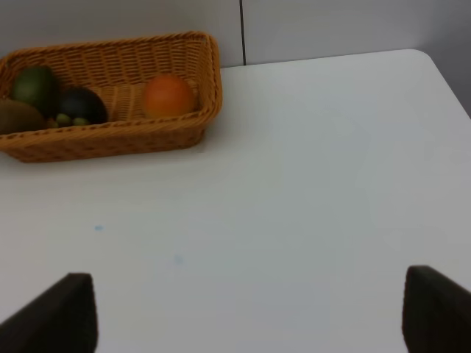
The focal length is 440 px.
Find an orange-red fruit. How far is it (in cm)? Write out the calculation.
Pixel: (169, 97)
Endpoints: (143, 98), (192, 92)
Size in pixels = √((192 - 143)² + (98 - 92)²) = 49 px
Physical size ≈ 6.2 cm
Depth = focal length × physical size / size in pixels = 440 × 6.2 / 49 = 55.7 cm
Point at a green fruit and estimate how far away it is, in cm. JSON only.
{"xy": [34, 88], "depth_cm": 56.5}
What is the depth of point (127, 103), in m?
0.610
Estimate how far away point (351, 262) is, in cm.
42.5
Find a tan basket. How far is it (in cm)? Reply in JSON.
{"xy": [115, 68], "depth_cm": 62.9}
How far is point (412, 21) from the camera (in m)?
0.641
